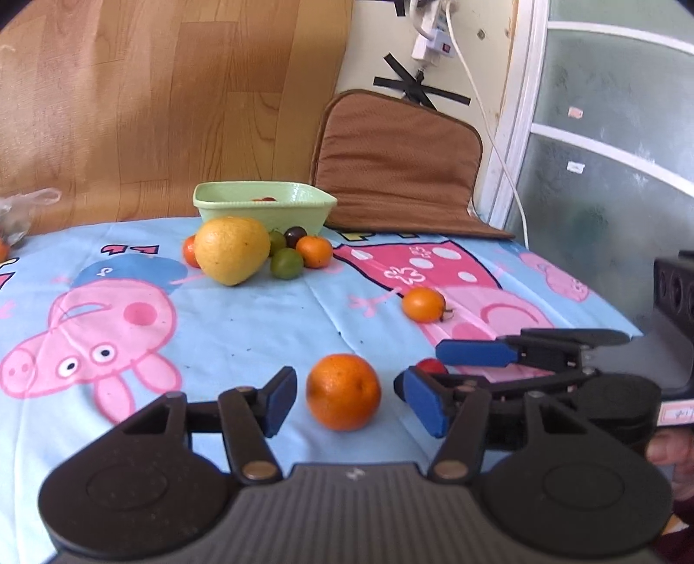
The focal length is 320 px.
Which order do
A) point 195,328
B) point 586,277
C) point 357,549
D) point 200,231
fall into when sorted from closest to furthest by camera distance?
point 357,549 → point 195,328 → point 200,231 → point 586,277

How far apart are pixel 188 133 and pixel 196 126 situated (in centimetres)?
1.7

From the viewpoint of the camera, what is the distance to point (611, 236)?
0.453 m

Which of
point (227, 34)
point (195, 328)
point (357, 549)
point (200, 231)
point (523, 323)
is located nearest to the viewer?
point (357, 549)

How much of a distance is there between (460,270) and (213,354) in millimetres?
291

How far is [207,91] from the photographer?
0.374 metres

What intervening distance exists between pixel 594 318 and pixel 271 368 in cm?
38.3

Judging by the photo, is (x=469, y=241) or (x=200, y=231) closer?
(x=200, y=231)

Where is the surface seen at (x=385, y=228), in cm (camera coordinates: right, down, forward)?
(4.1, -9.9, 44.7)

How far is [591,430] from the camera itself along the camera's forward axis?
0.061m

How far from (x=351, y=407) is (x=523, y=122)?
71.0 cm

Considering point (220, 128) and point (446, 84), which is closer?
point (220, 128)

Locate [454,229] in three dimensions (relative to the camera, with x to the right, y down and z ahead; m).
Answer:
(0.153, -0.108, 0.481)

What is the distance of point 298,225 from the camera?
36.1 centimetres

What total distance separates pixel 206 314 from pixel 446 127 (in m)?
0.571

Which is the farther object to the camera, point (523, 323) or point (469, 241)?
point (469, 241)

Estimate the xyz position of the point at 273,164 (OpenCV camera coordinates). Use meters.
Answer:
(-0.139, -0.226, 0.499)

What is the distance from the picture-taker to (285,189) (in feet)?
1.564

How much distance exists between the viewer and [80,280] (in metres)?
0.231

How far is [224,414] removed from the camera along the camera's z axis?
81 mm

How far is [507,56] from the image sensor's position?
53.4cm

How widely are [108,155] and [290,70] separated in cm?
31.6

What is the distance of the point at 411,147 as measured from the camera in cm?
55.8
